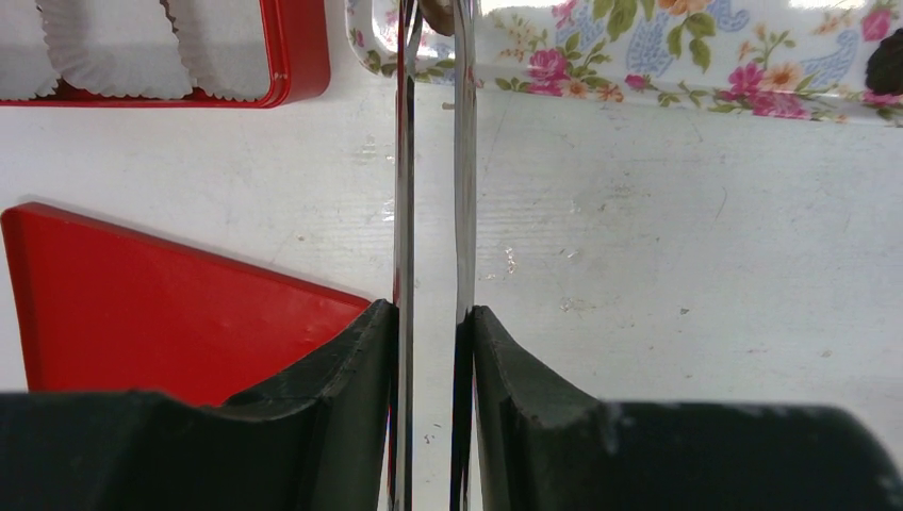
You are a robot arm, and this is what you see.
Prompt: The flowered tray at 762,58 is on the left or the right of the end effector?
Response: right

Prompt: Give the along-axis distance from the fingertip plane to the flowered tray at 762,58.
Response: 13.6 cm

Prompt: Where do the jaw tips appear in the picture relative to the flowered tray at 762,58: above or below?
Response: below

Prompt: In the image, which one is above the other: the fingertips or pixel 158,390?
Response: the fingertips

